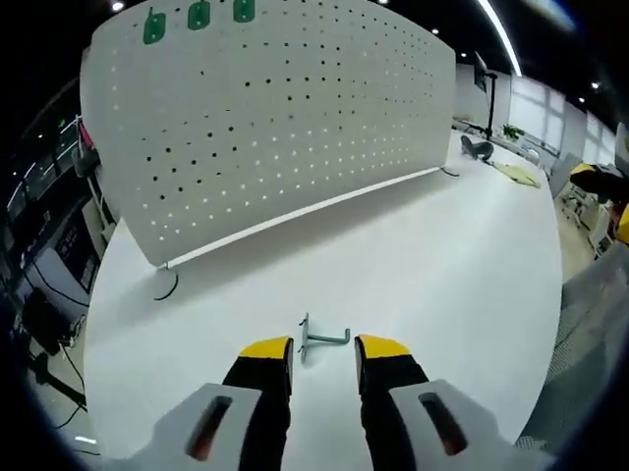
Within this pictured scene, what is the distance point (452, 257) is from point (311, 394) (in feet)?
0.768

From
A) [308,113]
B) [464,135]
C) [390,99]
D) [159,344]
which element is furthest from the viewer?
[464,135]

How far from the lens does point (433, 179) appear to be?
0.438m

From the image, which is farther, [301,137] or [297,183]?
[297,183]

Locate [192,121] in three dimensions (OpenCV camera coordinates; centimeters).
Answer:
(-13.9, -13.0, 16.6)

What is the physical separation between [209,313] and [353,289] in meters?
0.156

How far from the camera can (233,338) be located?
0.170m

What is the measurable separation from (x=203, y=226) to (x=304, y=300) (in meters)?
0.164

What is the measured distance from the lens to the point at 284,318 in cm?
18.8

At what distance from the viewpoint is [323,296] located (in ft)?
0.676

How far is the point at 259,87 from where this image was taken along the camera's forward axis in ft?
0.606

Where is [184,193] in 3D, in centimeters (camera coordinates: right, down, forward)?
(-16.2, -5.6, 20.6)

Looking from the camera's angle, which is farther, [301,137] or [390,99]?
[390,99]

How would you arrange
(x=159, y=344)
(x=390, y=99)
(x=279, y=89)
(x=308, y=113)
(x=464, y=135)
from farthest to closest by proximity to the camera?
(x=464, y=135) > (x=390, y=99) > (x=308, y=113) > (x=279, y=89) > (x=159, y=344)

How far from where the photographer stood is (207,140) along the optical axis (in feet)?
0.623

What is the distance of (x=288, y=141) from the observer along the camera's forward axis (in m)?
0.246

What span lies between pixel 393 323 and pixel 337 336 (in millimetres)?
55

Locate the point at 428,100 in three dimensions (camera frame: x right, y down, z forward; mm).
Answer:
(234, -304, 328)

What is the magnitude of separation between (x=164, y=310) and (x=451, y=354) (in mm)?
311

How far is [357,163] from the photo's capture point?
0.329 meters

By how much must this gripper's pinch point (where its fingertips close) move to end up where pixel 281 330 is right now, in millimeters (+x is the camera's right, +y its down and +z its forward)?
(-33, 33, 54)

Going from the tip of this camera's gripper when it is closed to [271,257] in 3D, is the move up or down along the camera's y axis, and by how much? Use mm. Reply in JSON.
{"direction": "up", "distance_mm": 29}

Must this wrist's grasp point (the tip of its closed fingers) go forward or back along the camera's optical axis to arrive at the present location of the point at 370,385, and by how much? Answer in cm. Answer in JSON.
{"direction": "back", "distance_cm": 6.5}

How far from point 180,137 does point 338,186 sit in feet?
0.820

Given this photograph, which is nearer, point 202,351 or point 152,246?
point 202,351

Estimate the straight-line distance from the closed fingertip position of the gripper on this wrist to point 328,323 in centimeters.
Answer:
6.5

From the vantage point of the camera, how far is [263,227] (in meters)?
0.303
